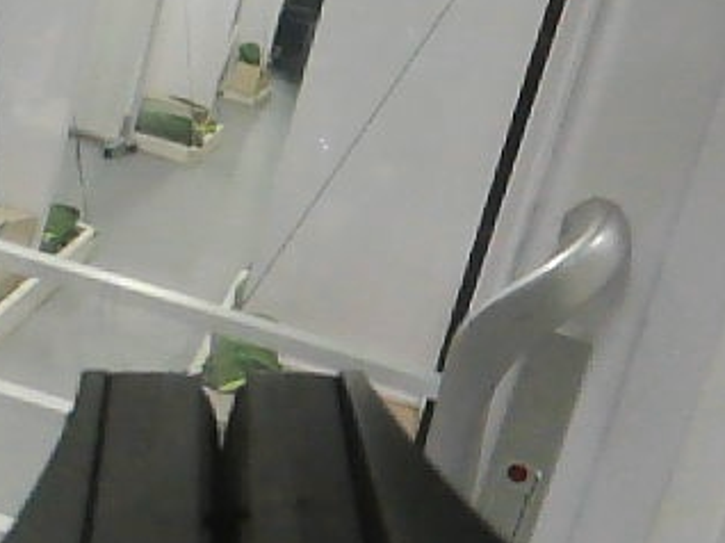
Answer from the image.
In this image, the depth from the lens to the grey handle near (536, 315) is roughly 46 cm.
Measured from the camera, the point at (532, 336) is 46 cm away.
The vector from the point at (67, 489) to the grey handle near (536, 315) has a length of 38 cm.
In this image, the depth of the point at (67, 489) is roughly 10 cm.
